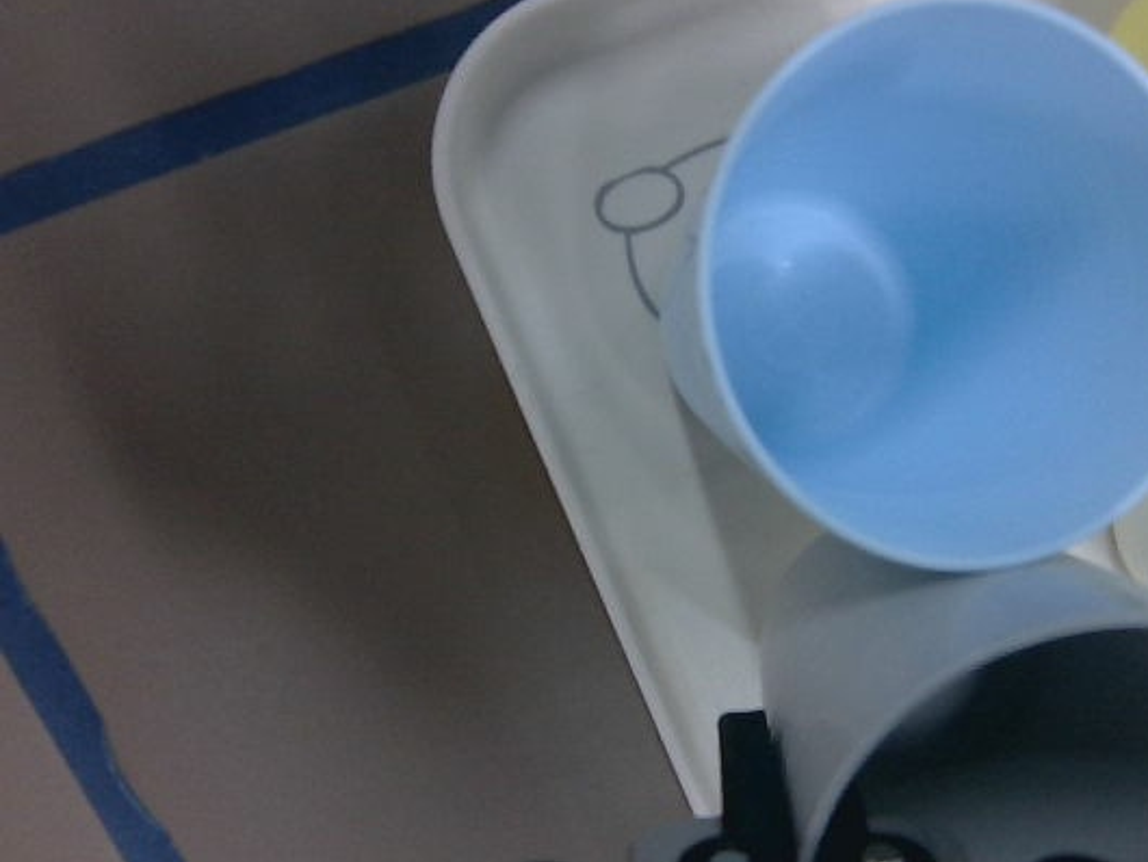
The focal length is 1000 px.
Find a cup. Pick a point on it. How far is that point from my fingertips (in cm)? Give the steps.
Where the fingertips would meet: pixel (776, 775), depth ~ 16.0 cm
Cup: pixel (945, 304), depth ~ 18.4 cm
Ahead = object depth - fingertip depth = 18.4 - 16.0 = 2.4 cm
Right of the fingertips ~ 3.3 cm
Down from the fingertips ~ -7.8 cm
Straight-line distance = sqrt(ahead**2 + right**2 + down**2) = sqrt(2.4**2 + 3.3**2 + (-7.8)**2) = 8.8 cm
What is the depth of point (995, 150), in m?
0.155
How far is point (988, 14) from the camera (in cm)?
13.7
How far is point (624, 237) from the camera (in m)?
0.201
